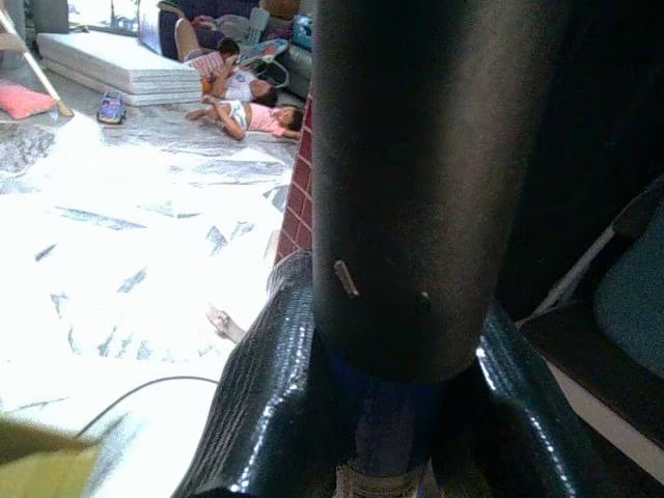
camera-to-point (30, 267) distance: 1156 millimetres
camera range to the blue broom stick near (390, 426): 64 millimetres
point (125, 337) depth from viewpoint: 1035 millimetres
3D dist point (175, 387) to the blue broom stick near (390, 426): 1009 millimetres
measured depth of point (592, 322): 866 millimetres
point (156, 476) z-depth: 800 millimetres
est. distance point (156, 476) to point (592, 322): 917 millimetres
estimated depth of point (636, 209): 848 millimetres
